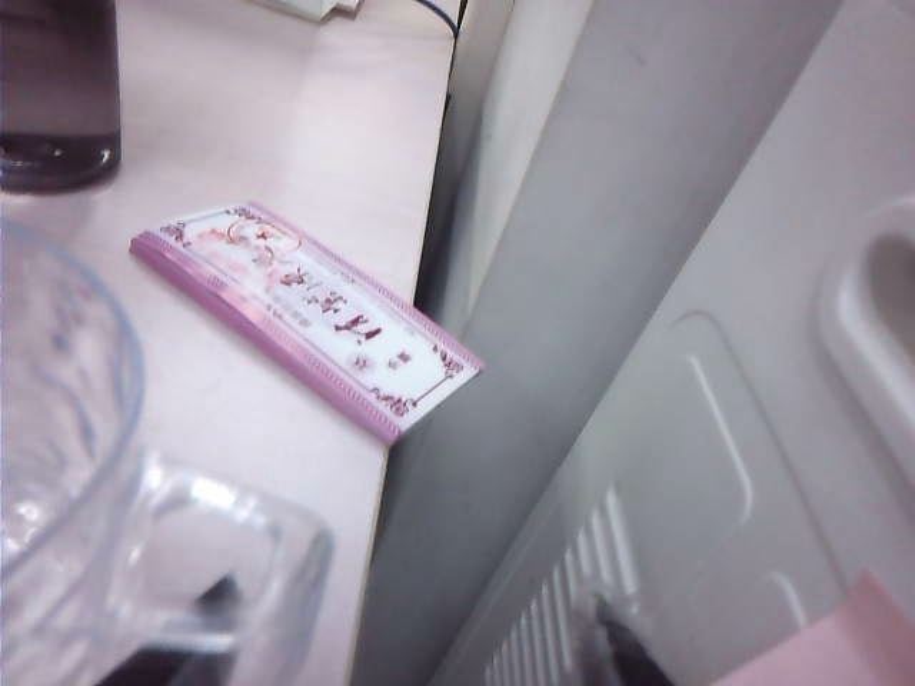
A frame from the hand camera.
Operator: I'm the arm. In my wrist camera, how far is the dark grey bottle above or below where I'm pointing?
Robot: up: 0.061 m
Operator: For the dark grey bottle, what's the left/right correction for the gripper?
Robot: left: 0.143 m
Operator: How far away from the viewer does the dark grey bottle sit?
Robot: approximately 0.238 m
